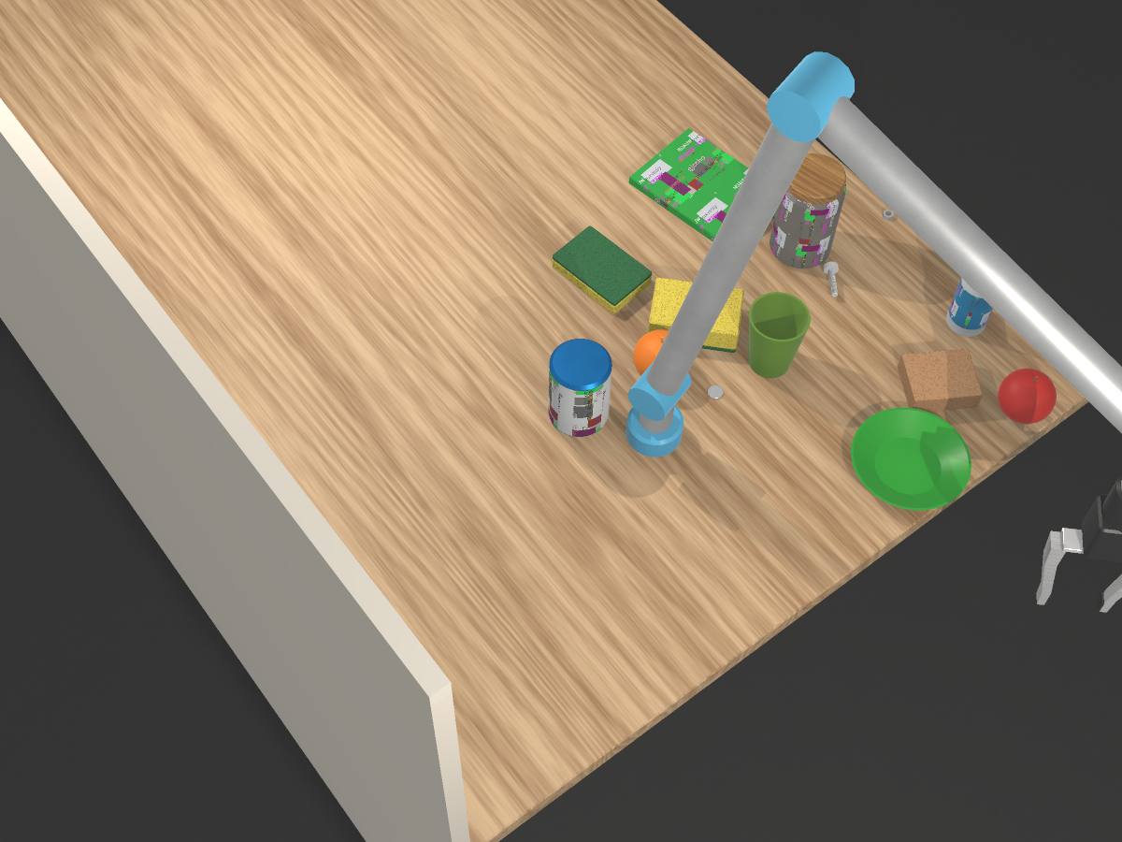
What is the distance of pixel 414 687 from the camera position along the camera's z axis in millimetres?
1154

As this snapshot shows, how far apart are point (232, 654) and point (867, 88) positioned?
5.468ft

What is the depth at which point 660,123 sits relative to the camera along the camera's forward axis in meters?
2.099

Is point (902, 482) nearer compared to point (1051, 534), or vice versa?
point (1051, 534)

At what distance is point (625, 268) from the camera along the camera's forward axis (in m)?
1.929

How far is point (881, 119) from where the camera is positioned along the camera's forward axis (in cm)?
294.7

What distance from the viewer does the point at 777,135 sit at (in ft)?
4.204

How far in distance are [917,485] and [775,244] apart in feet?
1.242

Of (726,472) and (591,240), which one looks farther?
(591,240)

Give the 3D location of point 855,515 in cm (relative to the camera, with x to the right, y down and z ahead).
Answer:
(34.9, 11.2, 176.6)

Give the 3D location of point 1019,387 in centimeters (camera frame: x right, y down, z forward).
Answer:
(55.2, -4.0, 179.6)

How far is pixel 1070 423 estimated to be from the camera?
257.0 centimetres

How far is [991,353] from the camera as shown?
1.896m

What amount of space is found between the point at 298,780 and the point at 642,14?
1246mm

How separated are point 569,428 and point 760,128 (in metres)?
0.580

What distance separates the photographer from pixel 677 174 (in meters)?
2.032
